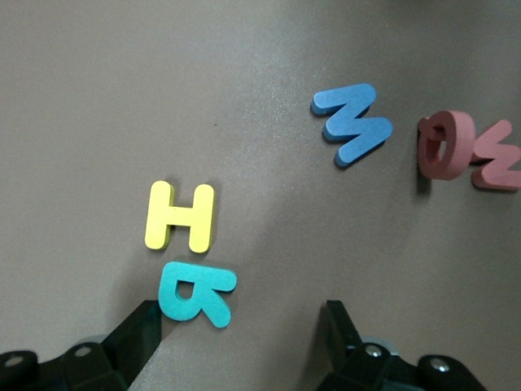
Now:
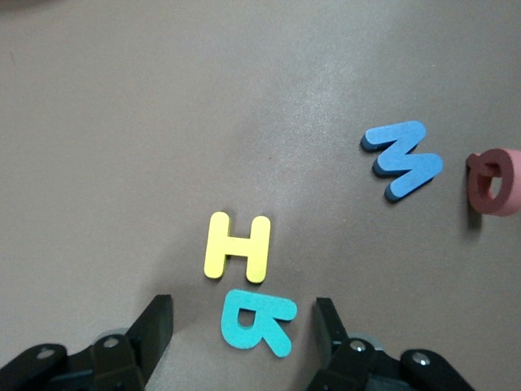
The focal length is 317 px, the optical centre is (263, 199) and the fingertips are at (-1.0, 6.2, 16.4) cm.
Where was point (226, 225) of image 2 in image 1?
[168, 194]
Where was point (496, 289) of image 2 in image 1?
[442, 253]
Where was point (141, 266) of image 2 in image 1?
[80, 240]
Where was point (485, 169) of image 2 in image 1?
[433, 133]
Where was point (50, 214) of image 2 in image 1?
out of view
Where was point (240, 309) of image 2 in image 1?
[178, 281]
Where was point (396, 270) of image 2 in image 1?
[344, 237]
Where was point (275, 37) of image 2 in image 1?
out of view
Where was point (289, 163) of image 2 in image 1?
[235, 129]
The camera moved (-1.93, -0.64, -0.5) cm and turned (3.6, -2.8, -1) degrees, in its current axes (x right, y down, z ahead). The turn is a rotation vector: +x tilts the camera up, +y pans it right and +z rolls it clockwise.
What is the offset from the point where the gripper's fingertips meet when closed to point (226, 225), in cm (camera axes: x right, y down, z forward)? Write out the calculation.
Same point in image 1: (168, 194)
Lens distortion: small
Corrected for the turn = (168, 194) rotated by (-3.6, 2.8, 1) degrees = (185, 212)
Shift in x = 185 - 226 = -41 px
Pixels from centre = 185 - 263 = -78 px
Depth = (focal length · move right - pixels from centre · move ahead) / shift = (317 · (-1.93) - (-78) · (-0.5)) / (-41) = (-611.81 - 39) / (-41) = -650.81 / (-41) = 15.9 cm
Right of the camera = (x - centre x) · depth / focal length = (226 - 263) · 15.9 / 317 = -1.9 cm
Down from the camera = (y - centre y) · depth / focal length = (225 - 199) · 15.9 / 317 = 1.3 cm
Offset = (right, down, depth) - fingertips = (-1.9, 1.3, 15.9) - (-1.0, 6.2, 16.4) = (-0.9, -4.9, -0.5) cm
Between the fingers? no
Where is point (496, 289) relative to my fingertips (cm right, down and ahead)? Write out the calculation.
Same point in image 1: (442, 253)
Lens distortion: small
Corrected for the turn = (442, 253) rotated by (-3.6, 2.8, 1) degrees = (464, 279)
Shift in x = 464 - 496 = -32 px
Pixels from centre = 464 - 263 = 201 px
Depth = (focal length · move right - pixels from centre · move ahead) / shift = (317 · (-1.93) - 201 · (-0.5)) / (-32) = (-611.81 - (-100.5)) / (-32) = -511.31 / (-32) = 16.0 cm
Right of the camera ≈ 12.0 cm
Down from the camera ≈ 4.6 cm
Offset = (right, down, depth) - fingertips = (12.0, 4.6, 16.0) - (-1.0, 6.2, 16.4) = (13.0, -1.6, -0.4) cm
Between the fingers? no
